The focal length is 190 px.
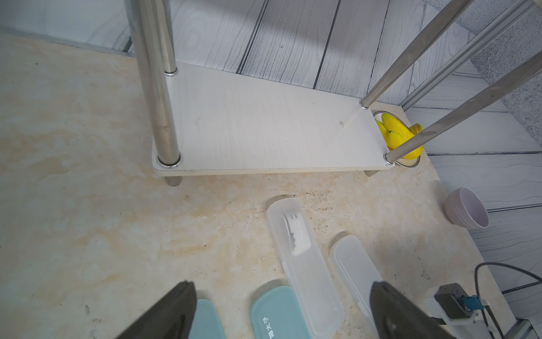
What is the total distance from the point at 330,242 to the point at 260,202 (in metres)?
0.159

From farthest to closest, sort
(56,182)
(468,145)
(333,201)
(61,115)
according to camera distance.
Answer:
(468,145)
(333,201)
(61,115)
(56,182)

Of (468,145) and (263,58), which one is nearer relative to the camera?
(263,58)

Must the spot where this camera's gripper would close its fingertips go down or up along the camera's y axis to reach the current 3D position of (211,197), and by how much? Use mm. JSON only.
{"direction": "up", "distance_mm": 22}

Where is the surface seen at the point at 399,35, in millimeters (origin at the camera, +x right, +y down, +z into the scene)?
(327, -364, 511)

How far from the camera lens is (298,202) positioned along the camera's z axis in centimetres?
36.3

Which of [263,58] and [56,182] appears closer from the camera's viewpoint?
[56,182]

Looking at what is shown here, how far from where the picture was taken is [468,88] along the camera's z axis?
0.602 metres

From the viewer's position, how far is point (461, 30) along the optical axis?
1.776ft

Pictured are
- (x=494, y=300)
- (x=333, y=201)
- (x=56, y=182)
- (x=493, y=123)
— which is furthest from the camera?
(x=493, y=123)

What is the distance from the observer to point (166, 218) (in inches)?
11.10

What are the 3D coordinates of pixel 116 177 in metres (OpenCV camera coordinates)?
(-0.237, -0.003, 0.277)

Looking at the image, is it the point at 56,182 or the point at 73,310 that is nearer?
the point at 73,310

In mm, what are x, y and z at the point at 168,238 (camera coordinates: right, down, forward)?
(-158, 79, 274)

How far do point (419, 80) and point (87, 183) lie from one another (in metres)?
0.936

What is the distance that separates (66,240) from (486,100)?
0.614 meters

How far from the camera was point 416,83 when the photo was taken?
0.688 meters

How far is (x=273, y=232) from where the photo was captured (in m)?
0.329

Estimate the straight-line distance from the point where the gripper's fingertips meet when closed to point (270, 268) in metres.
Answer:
0.235

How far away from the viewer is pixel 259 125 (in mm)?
340

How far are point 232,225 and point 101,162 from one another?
21.0 cm

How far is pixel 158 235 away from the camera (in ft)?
0.888

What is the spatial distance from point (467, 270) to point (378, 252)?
319 millimetres

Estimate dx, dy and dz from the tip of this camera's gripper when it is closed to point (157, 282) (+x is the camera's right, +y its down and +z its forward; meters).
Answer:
(-0.159, 0.077, 0.154)

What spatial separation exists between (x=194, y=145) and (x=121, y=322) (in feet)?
0.719

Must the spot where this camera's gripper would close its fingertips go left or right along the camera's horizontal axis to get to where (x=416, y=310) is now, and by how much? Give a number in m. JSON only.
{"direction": "right", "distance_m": 0.053}

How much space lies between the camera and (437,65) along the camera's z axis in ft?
2.087
